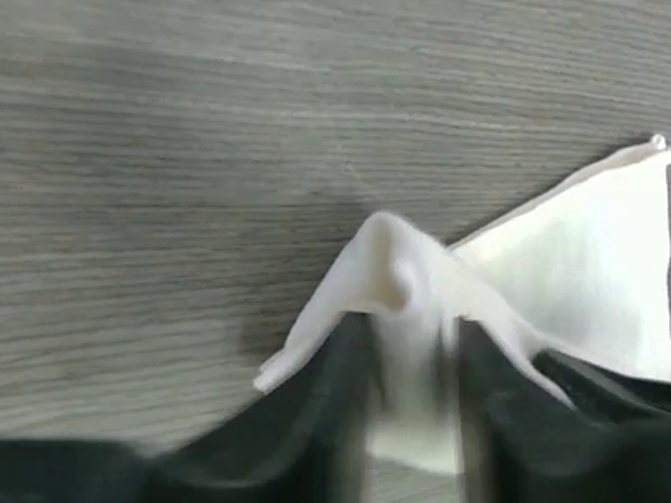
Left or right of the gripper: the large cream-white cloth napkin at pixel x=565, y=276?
Right.
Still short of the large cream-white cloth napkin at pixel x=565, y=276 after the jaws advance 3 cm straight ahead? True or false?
True.
